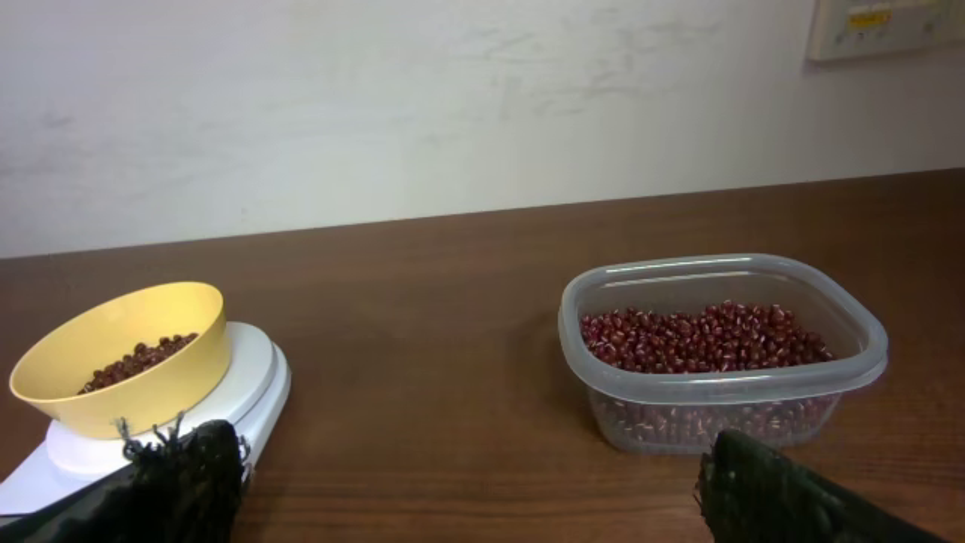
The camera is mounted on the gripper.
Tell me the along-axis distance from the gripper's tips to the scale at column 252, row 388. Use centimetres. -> 18.9
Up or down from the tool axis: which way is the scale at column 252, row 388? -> down
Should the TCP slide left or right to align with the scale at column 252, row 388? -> left
